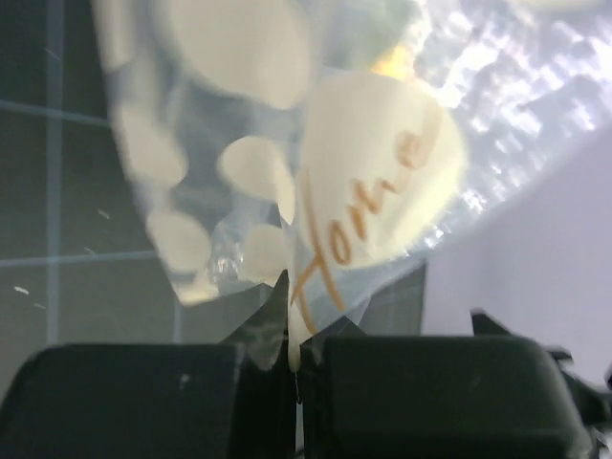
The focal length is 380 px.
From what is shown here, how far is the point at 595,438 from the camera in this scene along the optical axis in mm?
323

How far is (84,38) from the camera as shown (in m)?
0.281

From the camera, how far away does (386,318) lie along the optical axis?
0.674 meters

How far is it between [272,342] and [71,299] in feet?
0.918

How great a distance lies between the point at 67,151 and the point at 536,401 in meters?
0.328

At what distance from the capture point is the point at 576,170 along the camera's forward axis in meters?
0.648

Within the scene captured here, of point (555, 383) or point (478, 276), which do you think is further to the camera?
point (478, 276)

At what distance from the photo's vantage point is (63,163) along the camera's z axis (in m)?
0.279

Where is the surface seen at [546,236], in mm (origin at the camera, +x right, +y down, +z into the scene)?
(438, 9, 679)

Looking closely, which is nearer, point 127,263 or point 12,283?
point 12,283

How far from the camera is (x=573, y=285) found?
25.79 inches

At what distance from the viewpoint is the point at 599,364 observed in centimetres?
63.4

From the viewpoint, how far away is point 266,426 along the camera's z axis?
5.6 cm

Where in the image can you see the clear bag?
(315, 171)

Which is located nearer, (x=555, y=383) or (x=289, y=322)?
(x=555, y=383)

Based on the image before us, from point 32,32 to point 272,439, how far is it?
1.052 ft

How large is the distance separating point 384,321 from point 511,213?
0.323 meters

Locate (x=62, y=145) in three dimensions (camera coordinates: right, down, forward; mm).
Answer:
(-183, -64, 278)
